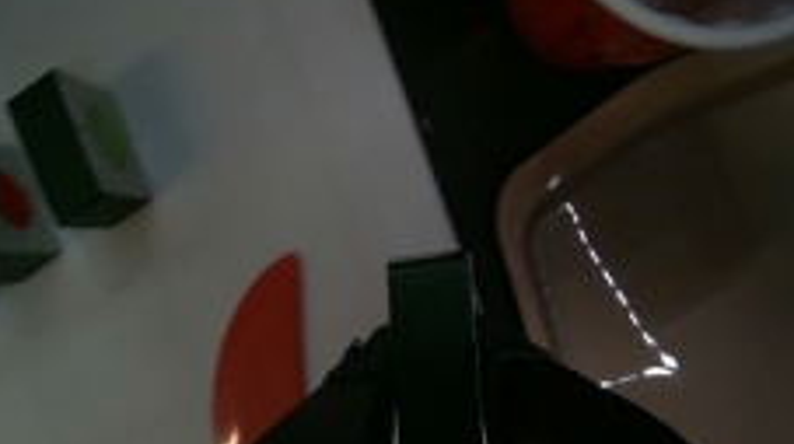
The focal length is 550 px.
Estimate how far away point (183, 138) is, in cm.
21.7
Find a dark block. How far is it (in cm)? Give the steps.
Location: (78, 141)
Opposite edges: (37, 167), (124, 129)
Apparent span = √((124 - 37)² + (167 - 129)²) = 95 px
True span ≈ 3.4 cm
Depth = focal length × true span / apparent span = 550 × 3.4 / 95 = 19.7 cm
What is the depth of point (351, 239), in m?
0.218
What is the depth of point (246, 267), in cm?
21.9
